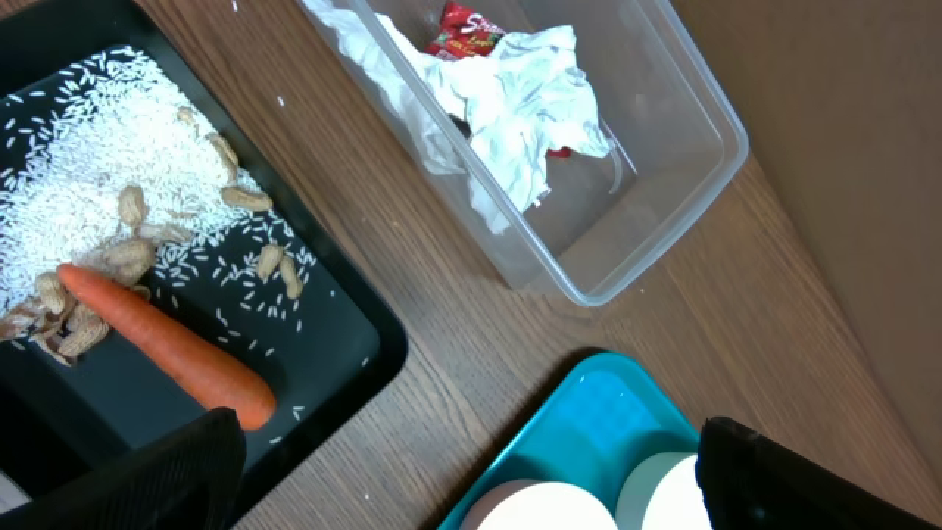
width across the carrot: 0.024 m.
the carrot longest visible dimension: 0.134 m.
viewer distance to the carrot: 0.264 m.
